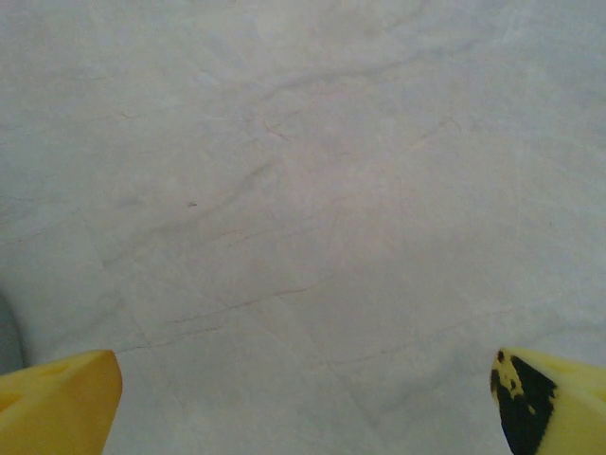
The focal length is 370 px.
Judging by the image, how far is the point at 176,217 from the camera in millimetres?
185

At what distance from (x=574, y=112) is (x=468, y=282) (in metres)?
0.118

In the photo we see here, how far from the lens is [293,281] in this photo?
0.166 meters

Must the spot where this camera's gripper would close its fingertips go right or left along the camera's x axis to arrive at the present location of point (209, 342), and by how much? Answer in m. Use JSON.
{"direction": "left", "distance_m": 0.039}

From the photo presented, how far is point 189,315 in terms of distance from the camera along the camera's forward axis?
0.534 feet

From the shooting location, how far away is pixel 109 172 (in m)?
0.200

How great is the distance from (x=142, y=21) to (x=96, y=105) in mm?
79

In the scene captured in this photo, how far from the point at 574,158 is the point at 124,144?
23.7 cm

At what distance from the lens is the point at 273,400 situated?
0.145 meters

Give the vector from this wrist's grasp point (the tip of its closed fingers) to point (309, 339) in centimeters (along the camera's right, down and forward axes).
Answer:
(0.3, 1.1, 6.2)

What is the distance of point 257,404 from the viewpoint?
0.476ft

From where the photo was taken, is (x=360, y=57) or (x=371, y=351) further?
(x=360, y=57)

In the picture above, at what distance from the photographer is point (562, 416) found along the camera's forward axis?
69 millimetres

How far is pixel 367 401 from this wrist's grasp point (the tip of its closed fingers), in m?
0.064

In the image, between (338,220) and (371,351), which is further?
(338,220)

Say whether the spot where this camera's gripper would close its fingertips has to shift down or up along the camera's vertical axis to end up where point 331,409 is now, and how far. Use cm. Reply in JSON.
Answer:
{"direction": "down", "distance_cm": 3.4}

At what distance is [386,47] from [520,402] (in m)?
0.209

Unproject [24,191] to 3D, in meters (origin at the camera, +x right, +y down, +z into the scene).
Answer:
(-0.148, -0.020, 0.199)

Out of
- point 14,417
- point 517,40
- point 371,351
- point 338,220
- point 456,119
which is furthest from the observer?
point 517,40

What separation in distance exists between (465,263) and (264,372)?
0.323ft

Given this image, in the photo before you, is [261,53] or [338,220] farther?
[261,53]

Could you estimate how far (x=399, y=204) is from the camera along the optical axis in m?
0.180

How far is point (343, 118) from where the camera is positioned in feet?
0.674

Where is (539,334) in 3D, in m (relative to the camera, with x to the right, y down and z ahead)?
(0.097, 0.043, 0.149)

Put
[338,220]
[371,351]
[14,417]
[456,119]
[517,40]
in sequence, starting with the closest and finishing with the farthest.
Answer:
1. [14,417]
2. [371,351]
3. [338,220]
4. [456,119]
5. [517,40]

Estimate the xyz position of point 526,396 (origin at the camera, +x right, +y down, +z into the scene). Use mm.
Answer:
(49, 36, 80)

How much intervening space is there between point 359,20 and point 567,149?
146mm
